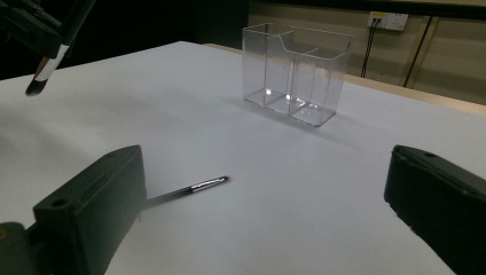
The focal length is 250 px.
### Depth-wise, which is further back, the thin brush or the box?
the box

### Would you mind estimating how wide the box is (mm)? No need to be exact. Spell it out.
one hundred thirty-one millimetres

### Could you tell me how far apart the box at x=295, y=71 and the thin brush at x=191, y=189 really are (mm)? No need to be exact. Spell it out.
one hundred seventy-seven millimetres

